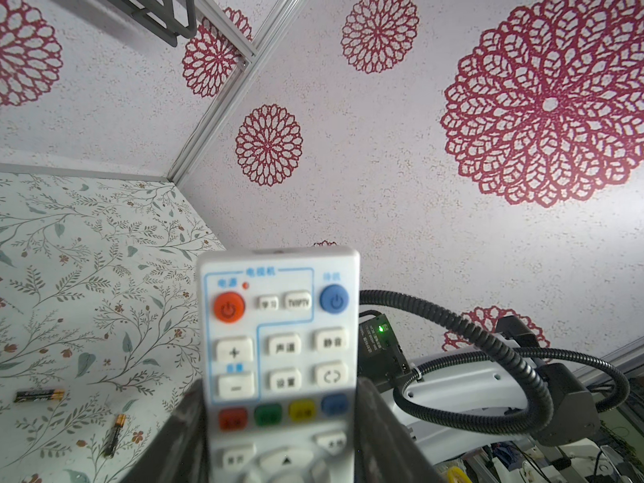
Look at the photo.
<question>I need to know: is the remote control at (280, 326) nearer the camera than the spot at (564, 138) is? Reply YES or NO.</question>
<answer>YES</answer>
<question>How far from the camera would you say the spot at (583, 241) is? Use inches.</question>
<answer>24.6</answer>
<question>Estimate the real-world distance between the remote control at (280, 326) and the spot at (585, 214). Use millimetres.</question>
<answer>756</answer>
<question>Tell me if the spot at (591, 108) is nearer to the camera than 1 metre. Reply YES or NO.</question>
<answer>YES</answer>
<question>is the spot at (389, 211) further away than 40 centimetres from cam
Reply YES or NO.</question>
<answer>YES</answer>
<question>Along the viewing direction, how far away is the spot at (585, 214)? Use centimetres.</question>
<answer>61.5</answer>
